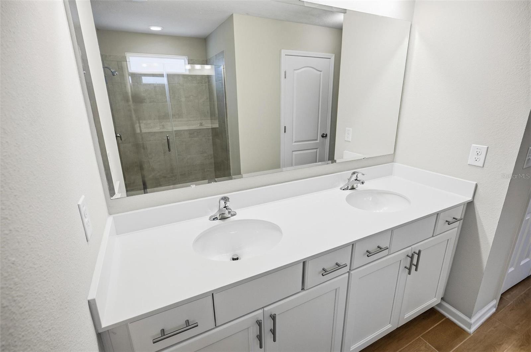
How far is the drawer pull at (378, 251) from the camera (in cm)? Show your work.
Edge pixels: (366, 255), (388, 246)
Actual size ≈ 11.4 cm
Apparent size = √((388 − 366)² + (255 − 246)²) = 24 px
Focal length ≈ 250 px
Distance = focal length × actual size ÷ apparent size = 250 × 11.4 ÷ 24 = 118.8 cm
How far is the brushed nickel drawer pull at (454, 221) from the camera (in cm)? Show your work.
Edge pixels: (446, 223), (461, 217)
Actual size ≈ 9.5 cm
Apparent size = √((461 − 446)² + (223 − 217)²) = 16 px
Distance = focal length × actual size ÷ apparent size = 250 × 9.5 ÷ 16 = 148.4 cm
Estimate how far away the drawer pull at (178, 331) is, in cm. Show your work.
Edge pixels: (152, 340), (197, 322)
Actual size ≈ 16.0 cm
Apparent size = √((197 − 152)² + (340 − 322)²) = 48 px
Distance = focal length × actual size ÷ apparent size = 250 × 16.0 ÷ 48 = 83.3 cm
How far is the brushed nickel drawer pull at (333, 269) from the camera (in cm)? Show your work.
Edge pixels: (321, 274), (346, 263)
Actual size ≈ 12.1 cm
Apparent size = √((346 − 321)² + (274 − 263)²) = 27 px
Distance = focal length × actual size ÷ apparent size = 250 × 12.1 ÷ 27 = 112.0 cm
